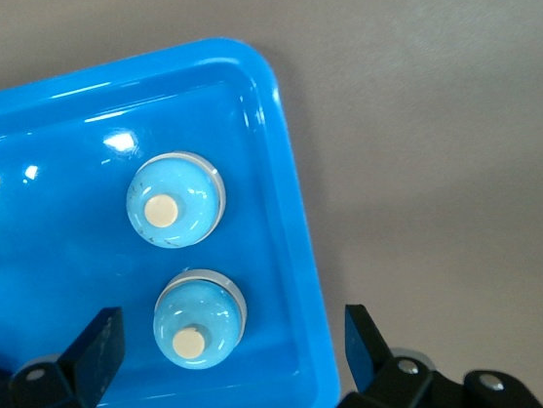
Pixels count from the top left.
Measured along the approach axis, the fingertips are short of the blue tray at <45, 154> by eleven centimetres.
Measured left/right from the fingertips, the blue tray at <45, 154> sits fourteen centimetres to the left.
